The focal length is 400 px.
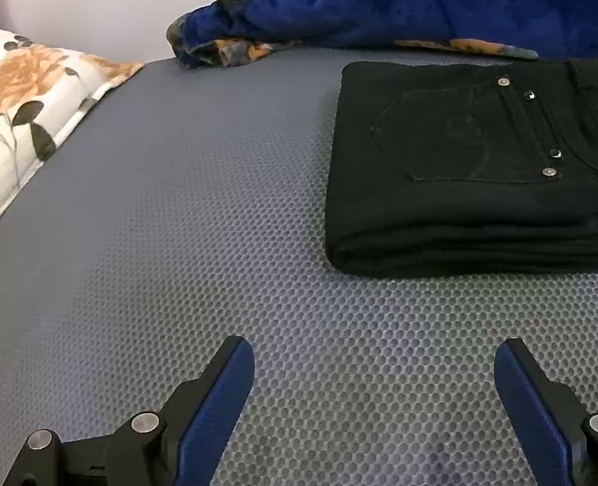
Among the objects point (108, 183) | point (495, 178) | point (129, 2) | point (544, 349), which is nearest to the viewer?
point (544, 349)

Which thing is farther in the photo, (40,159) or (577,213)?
(40,159)

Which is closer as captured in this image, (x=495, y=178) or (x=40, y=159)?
(x=495, y=178)

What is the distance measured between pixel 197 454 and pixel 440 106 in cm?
29.9

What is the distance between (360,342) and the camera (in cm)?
21.3

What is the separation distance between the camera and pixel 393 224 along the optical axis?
0.741 feet

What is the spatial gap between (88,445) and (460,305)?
20.1 cm

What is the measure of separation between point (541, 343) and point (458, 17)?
396 millimetres

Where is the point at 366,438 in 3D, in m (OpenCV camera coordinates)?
(0.030, 0.094, 0.175)

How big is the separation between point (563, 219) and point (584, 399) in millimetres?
112

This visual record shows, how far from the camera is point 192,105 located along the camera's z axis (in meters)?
0.454

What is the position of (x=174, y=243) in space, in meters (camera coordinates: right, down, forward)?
(-0.094, 0.000, 0.292)

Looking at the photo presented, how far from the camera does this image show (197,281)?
0.859 feet

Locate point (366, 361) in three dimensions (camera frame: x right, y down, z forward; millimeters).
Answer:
(34, 63, 204)

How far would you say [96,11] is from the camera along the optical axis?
61.6cm

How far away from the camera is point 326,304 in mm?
233

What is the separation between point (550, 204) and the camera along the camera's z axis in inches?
8.33

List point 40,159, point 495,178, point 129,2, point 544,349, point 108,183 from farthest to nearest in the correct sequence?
point 129,2 → point 40,159 → point 108,183 → point 495,178 → point 544,349

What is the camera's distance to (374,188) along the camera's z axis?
0.245 metres

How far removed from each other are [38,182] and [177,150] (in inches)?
8.03

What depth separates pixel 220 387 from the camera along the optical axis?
0.094 metres

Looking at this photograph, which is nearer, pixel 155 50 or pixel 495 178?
pixel 495 178

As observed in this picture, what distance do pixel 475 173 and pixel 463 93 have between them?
9.9 cm
